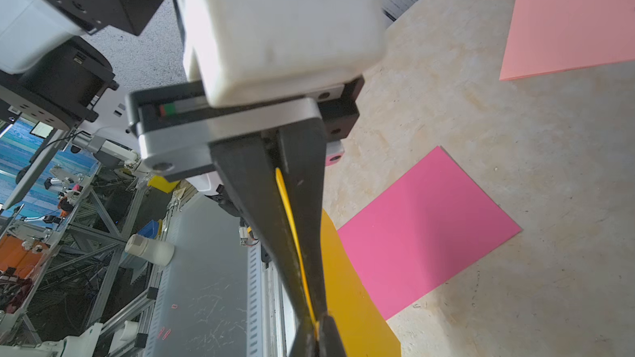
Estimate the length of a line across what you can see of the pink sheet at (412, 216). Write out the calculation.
Actual span ≈ 13.8 cm
Edges: (391, 185), (453, 275)
Apparent span = √((453 − 391)² + (275 − 185)²) = 109 px
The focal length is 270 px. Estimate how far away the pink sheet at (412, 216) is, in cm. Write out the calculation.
Depth = focal length × actual span ÷ apparent span = 270 × 13.8 ÷ 109 = 34.2 cm
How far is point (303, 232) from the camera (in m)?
0.104
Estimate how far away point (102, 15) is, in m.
0.150
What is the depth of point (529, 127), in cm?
32.3
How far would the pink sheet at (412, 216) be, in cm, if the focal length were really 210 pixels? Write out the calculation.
Depth = focal length × actual span ÷ apparent span = 210 × 13.8 ÷ 109 = 26.6 cm
